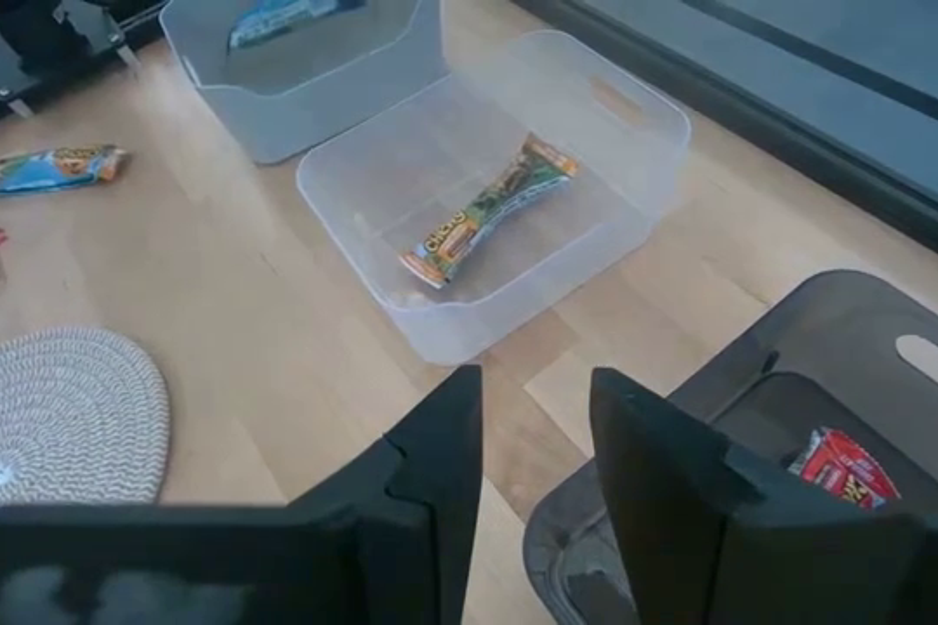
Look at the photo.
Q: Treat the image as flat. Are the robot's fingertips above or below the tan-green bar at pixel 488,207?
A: below
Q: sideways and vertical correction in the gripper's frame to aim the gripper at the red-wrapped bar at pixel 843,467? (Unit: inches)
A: 5.9 right, 3.8 down
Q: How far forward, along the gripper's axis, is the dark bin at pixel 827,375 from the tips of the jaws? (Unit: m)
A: 0.171
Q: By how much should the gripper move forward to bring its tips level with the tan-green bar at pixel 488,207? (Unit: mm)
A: 266
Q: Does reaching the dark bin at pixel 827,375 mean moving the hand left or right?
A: right
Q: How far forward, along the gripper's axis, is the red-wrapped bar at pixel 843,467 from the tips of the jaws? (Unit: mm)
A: 112
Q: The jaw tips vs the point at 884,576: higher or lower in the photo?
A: higher
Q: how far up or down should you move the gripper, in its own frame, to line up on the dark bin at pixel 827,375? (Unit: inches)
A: 3.2 down
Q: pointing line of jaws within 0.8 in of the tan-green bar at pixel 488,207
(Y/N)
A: Y
